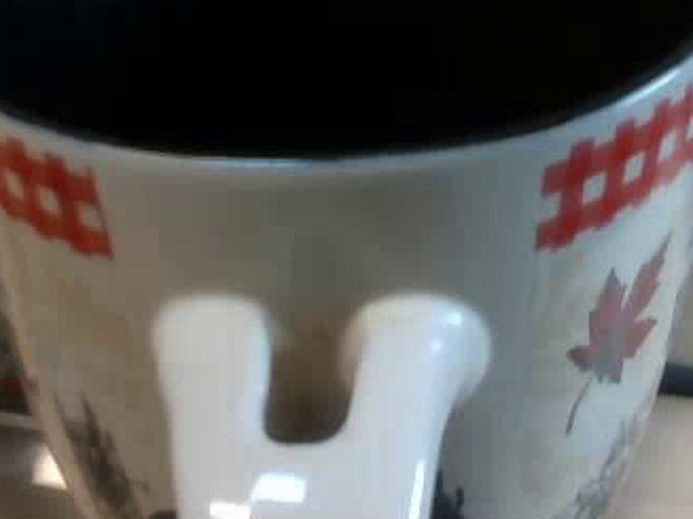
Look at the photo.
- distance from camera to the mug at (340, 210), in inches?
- Somewhere near 4.2 inches.
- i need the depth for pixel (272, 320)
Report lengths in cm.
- It's roughly 11.2 centimeters from the lens.
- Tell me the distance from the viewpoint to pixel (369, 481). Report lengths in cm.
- Pixel (369, 481) sits about 9.5 centimeters away.
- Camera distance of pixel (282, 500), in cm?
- It's roughly 9.4 centimeters from the lens.
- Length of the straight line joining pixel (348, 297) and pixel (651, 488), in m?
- 0.286 meters or so.
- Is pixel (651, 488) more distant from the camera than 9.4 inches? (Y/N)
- Y
